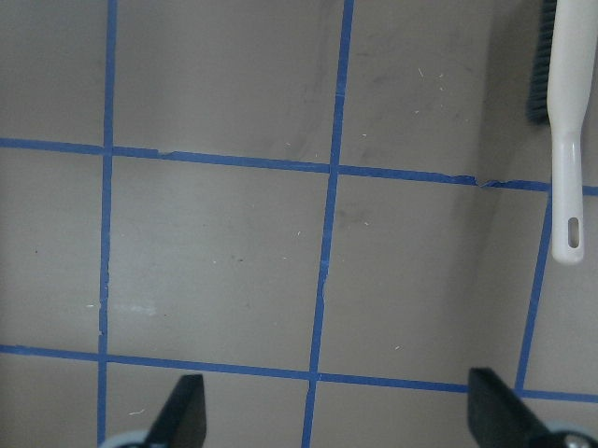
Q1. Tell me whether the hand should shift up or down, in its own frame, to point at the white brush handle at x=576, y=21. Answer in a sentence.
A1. In gripper coordinates, pointing straight at the white brush handle at x=576, y=21 requires the gripper to move up.

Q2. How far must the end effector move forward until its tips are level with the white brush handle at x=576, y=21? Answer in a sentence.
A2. Only counting the approach direction, the white brush handle at x=576, y=21 is forward of the fingertip plane by 25.0 centimeters.

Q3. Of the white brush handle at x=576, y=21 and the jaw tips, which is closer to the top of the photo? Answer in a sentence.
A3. The white brush handle at x=576, y=21 is nearer the top of the photo than the jaw tips.

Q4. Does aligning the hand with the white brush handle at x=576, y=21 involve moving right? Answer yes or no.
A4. Yes.

